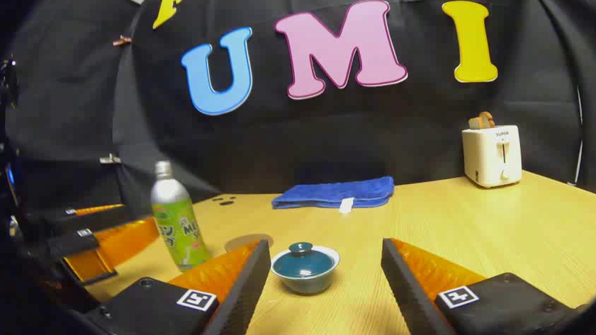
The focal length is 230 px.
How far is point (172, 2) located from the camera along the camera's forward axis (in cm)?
69.0

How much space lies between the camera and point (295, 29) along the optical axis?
0.605m

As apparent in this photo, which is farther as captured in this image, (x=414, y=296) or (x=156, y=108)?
(x=156, y=108)

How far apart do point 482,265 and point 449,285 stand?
0.713ft

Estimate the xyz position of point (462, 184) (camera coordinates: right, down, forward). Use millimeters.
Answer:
(485, 72, 547)

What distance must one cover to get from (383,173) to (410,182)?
10.6 cm

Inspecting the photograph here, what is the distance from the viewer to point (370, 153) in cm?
70.4

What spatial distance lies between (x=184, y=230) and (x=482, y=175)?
65.8 cm

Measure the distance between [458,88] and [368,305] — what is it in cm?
68.8

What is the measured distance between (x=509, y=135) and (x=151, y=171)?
1.286 meters

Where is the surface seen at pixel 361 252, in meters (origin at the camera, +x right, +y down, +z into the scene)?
(0.098, 0.159, 0.334)

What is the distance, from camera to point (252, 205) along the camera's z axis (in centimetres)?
75.3

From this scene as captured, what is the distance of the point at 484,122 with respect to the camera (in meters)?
0.468

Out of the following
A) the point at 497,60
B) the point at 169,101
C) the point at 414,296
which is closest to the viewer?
the point at 414,296

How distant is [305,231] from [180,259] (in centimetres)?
27.3

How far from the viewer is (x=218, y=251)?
1.318ft

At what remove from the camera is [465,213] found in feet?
1.193

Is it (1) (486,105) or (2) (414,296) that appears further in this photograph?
(1) (486,105)

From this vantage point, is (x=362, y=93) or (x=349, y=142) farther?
(x=349, y=142)

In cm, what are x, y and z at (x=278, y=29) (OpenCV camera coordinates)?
(-7.8, -51.3, 61.9)

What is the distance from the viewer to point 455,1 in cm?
38.6

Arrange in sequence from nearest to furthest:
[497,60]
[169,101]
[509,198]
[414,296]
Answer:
[414,296], [509,198], [497,60], [169,101]

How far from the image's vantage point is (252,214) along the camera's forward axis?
0.657m
